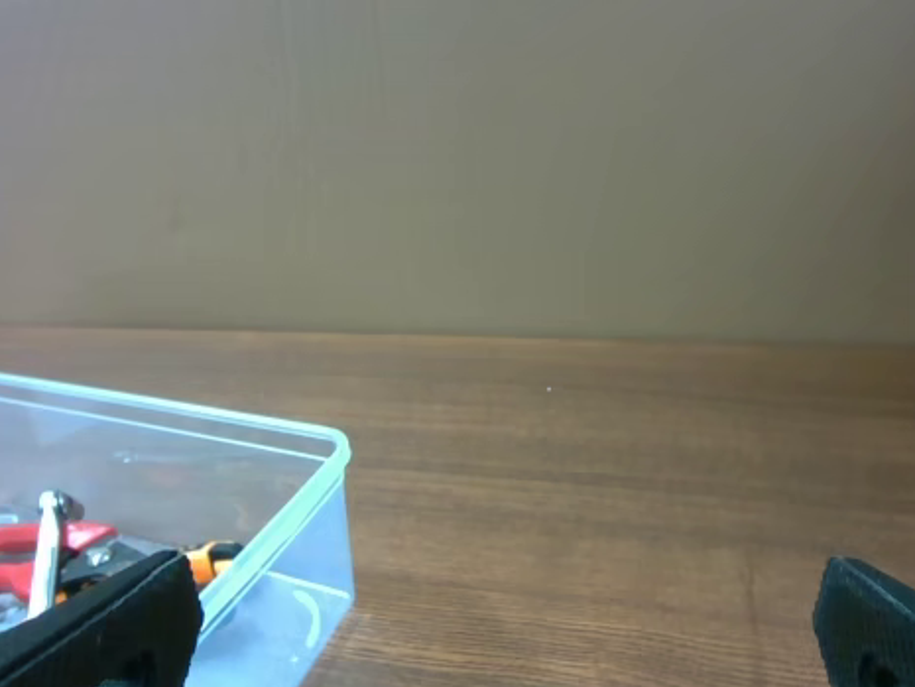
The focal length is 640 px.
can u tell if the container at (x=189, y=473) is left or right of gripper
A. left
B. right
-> A.
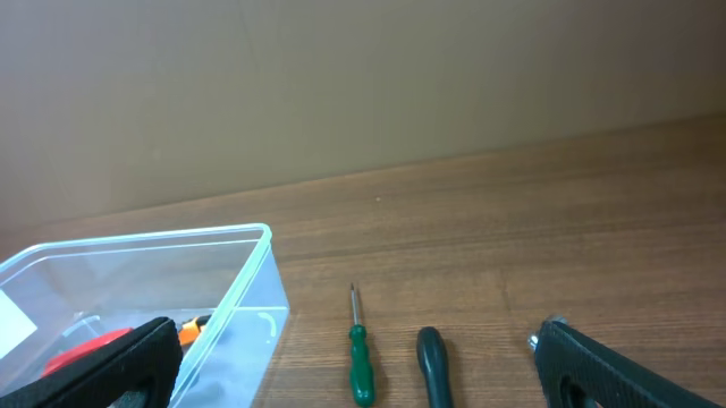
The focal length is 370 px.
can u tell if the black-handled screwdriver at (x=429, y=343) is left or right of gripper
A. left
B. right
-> B.
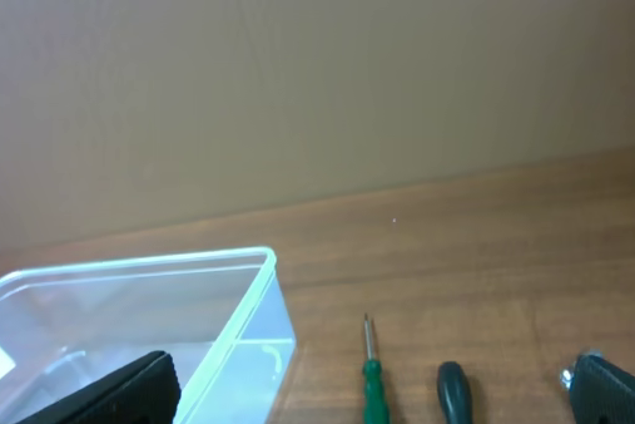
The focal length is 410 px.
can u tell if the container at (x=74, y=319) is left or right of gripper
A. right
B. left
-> B.
